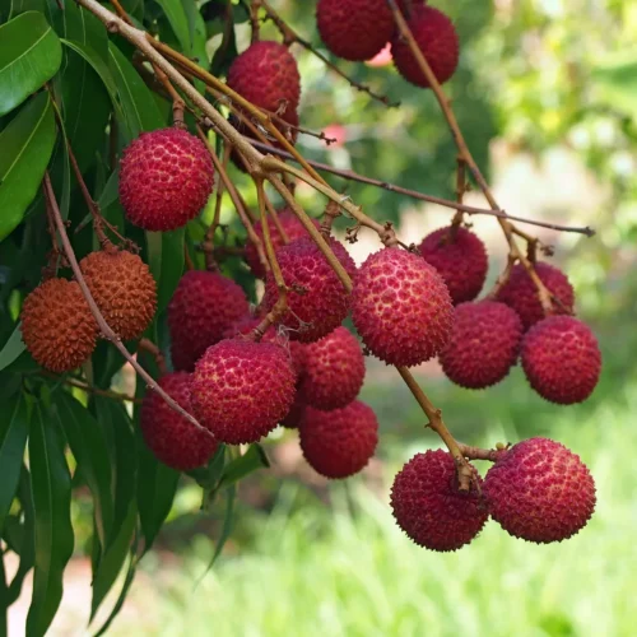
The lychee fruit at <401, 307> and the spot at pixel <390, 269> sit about 1.2 cm from each other.
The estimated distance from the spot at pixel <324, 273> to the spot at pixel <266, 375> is 4.0 cm.
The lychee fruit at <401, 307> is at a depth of 48.9 cm.
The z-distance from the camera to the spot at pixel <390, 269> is 48.9 cm.
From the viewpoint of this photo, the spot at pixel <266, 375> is 51.5 cm away.
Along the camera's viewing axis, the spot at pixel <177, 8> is 62.0 cm out.
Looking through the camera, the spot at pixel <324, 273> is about 53.0 cm away.
